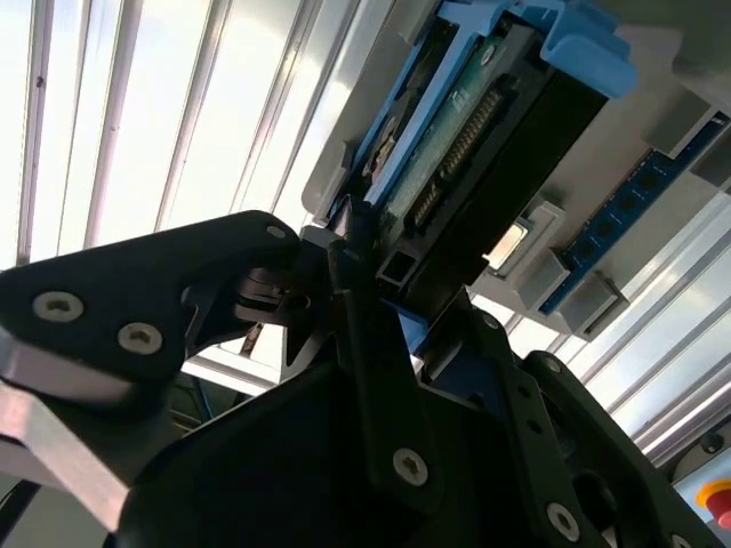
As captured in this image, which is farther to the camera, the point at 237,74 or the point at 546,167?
the point at 237,74

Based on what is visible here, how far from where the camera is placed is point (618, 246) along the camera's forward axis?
270 mm

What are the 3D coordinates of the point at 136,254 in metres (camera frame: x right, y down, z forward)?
(-0.041, -0.003, 0.082)

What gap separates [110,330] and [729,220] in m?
0.332

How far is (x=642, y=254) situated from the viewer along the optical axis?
0.275 meters

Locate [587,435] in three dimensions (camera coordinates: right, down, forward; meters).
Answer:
(0.048, 0.035, 0.096)

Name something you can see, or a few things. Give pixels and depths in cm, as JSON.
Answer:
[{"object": "disk", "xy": [457, 150], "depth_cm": 10.0}]

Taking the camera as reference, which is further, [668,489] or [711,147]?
[711,147]

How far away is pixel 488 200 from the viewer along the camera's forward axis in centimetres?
9.8

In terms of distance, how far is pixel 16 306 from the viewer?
0.206 ft

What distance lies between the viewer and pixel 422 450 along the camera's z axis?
0.226 ft

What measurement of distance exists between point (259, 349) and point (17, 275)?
0.275 m

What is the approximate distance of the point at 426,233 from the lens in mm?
105

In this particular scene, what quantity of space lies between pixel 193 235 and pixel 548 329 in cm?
28.4

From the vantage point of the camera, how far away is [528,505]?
2.59 inches

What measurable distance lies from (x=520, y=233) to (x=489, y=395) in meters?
0.185

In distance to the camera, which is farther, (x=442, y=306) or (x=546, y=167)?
(x=442, y=306)

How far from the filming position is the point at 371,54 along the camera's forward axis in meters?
0.229
